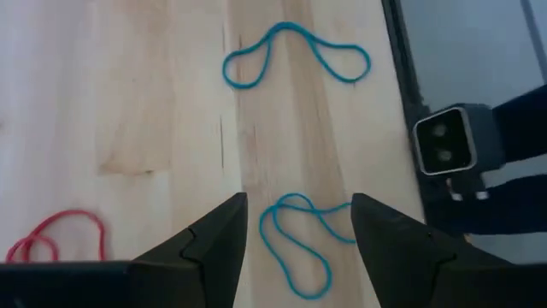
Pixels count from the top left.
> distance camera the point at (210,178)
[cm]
18.5 centimetres, roughly.
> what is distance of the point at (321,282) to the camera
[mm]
That's 187 millimetres.
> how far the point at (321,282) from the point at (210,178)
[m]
My estimate is 0.103 metres.
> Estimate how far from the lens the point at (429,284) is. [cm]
That's 6.1 centimetres.
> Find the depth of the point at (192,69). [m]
0.197 metres, roughly.
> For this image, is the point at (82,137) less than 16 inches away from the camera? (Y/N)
Y.
